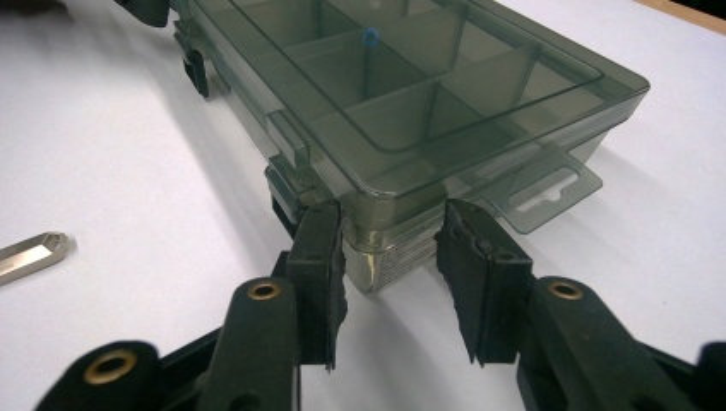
The distance from the camera to pixel (654, 19) is 29.2 centimeters.
Taking depth into account, pixel (243, 161) and pixel (665, 232) are 18.7 centimeters apart.
Looking through the camera, pixel (603, 77) is about 14.2 centimeters away.
